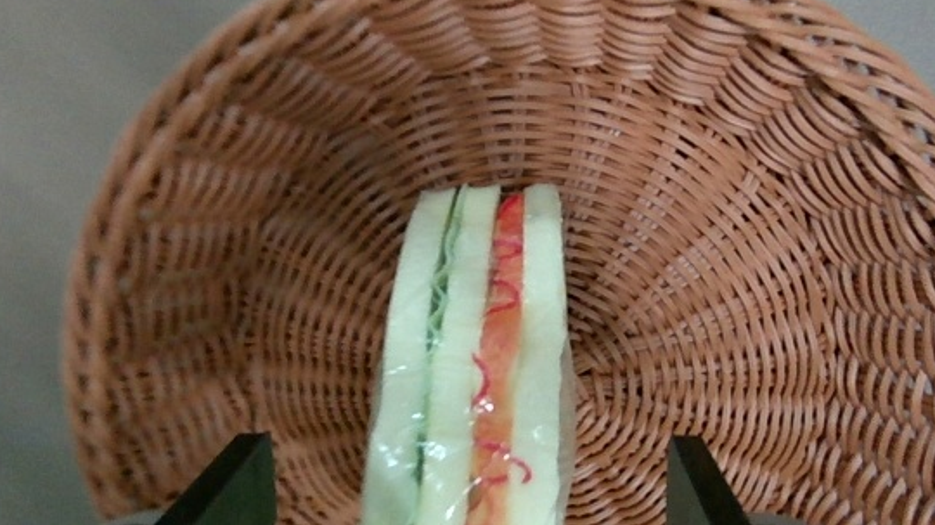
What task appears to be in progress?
Picking or placing a wrapped sandwich
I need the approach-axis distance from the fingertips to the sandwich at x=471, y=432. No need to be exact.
1 cm
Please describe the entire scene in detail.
A round, brown woven basket rests on a plain grey surface and fills most of the view. Inside it lies a layered item resembling a sandwich in clear plastic wrapping, with pale layers separated by a green filling and a red-orange filling. Two dark gripper tips are visible at the lower edge of the image.
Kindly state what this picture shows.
The picture shows a wrapped, sandwich-like item with green and red-orange fillings lying in a brown woven basket, viewed from above between two dark gripper tips.
